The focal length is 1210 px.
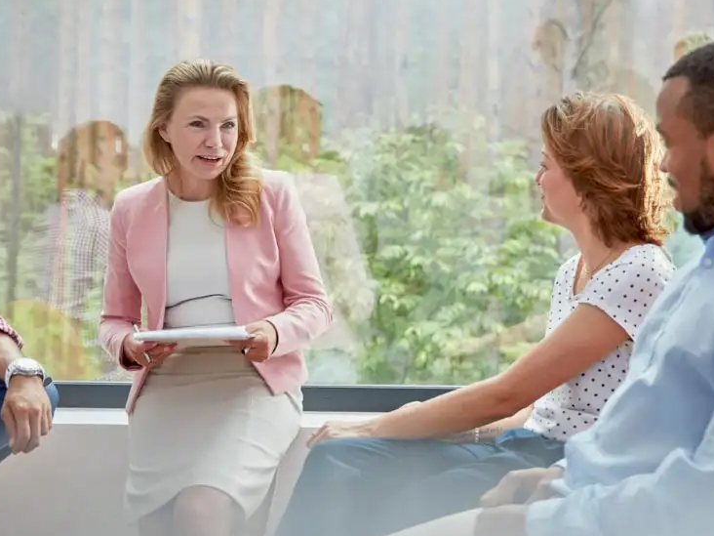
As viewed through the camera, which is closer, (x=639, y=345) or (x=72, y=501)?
(x=639, y=345)

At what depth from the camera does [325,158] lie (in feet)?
9.30

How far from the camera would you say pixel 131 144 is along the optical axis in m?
2.87

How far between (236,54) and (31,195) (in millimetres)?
582

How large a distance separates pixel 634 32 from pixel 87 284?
140 centimetres

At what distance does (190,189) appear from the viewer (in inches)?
95.8

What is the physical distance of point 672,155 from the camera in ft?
4.51

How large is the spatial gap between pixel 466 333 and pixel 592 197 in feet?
3.35

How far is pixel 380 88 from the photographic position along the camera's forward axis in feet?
9.26

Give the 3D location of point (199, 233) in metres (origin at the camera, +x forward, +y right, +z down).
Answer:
(2.39, -0.31, -0.07)

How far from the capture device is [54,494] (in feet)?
8.65

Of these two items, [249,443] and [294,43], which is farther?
[294,43]

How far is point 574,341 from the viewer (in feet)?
5.88

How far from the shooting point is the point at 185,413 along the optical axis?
7.66 feet

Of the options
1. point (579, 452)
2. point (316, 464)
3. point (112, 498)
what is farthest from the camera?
point (112, 498)

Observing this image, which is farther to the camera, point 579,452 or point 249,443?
point 249,443

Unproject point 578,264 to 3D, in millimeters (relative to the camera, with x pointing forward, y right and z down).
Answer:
(1952, 361, -6)

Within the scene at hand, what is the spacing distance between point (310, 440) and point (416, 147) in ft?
3.19

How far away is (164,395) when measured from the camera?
7.79 ft

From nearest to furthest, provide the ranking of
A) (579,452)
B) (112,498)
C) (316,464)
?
1. (579,452)
2. (316,464)
3. (112,498)

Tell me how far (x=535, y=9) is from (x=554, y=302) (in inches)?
39.9

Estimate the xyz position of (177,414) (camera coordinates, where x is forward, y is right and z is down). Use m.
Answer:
(2.34, -0.34, 0.28)

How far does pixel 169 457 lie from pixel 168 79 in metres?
0.72
